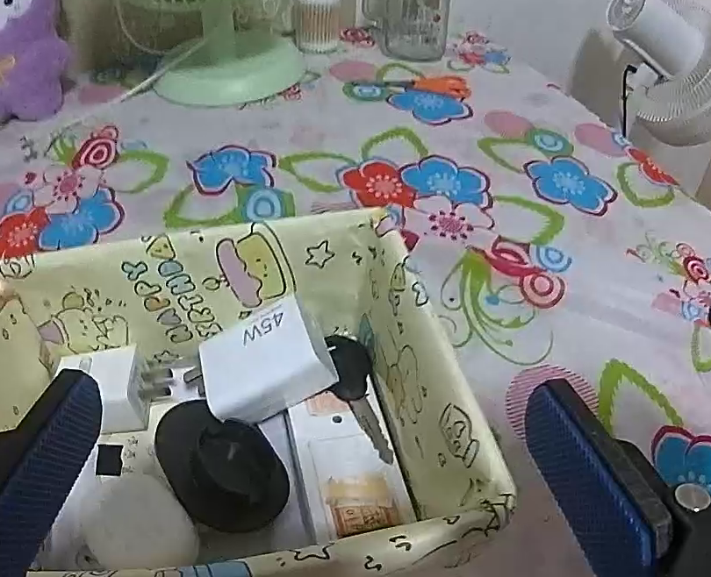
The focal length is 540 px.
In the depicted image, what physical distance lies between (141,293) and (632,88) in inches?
32.17

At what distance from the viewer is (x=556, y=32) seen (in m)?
0.807

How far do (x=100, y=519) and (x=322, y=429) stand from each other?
0.353 feet

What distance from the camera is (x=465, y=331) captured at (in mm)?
325

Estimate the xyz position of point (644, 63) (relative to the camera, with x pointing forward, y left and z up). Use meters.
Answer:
(0.728, -0.478, 0.345)

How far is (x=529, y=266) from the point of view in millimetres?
360

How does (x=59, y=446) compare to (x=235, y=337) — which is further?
(x=235, y=337)

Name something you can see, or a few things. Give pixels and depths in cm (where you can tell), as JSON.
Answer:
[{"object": "white fan", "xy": [685, 67], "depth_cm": 69.8}, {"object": "key", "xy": [356, 392], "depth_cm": 25.7}, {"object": "purple plush", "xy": [10, 24], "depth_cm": 42.1}, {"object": "smaller white plug adapter", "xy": [106, 383]}, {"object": "yellow cartoon-print box", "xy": [269, 576], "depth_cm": 13.5}, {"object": "cotton-swab jar", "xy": [317, 19], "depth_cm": 58.1}]

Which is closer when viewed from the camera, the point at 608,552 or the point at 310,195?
the point at 608,552

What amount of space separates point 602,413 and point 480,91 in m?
0.387

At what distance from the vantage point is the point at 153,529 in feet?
0.631

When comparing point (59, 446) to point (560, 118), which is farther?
point (560, 118)

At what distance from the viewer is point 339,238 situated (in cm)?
24.8

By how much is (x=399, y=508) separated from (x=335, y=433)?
0.046 m

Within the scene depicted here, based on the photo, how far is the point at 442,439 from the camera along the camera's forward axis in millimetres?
192

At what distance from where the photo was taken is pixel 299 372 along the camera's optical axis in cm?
23.4

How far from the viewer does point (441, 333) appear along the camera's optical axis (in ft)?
0.654

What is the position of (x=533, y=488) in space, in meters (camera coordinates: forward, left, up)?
(0.254, -0.092, -0.104)
